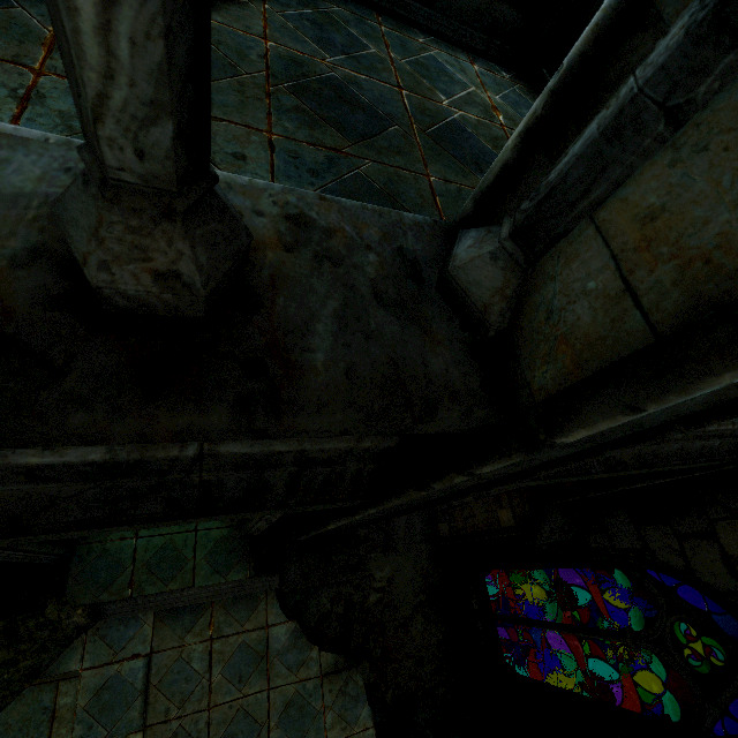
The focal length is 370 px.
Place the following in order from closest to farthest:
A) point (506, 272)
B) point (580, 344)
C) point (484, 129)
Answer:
1. point (580, 344)
2. point (506, 272)
3. point (484, 129)

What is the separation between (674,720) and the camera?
4.07m

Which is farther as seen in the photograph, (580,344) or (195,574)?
(195,574)

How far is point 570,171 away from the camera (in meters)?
0.82

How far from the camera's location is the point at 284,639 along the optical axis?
580 centimetres

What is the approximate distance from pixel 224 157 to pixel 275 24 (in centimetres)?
216

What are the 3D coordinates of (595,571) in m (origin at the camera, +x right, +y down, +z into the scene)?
(5.29, 4.73, 8.62)

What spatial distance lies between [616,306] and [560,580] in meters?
9.79

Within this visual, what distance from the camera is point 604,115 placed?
0.77 metres

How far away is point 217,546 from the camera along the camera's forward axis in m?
5.88

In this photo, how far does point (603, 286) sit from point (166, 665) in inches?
277

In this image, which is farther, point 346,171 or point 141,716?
point 141,716

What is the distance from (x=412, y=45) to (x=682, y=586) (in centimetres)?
1035

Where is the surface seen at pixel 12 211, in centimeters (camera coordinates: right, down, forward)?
(-76, -33, 78)

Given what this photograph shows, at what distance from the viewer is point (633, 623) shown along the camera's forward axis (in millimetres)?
8297

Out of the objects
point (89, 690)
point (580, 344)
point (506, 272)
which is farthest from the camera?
point (89, 690)

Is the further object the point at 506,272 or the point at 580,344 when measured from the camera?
the point at 506,272

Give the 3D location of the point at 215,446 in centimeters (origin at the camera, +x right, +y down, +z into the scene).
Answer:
(-57, 29, 136)

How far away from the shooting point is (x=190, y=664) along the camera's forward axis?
528cm

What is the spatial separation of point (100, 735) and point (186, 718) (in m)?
0.98

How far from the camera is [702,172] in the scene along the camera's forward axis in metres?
0.64

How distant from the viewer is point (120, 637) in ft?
16.9

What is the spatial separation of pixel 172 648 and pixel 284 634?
5.20ft
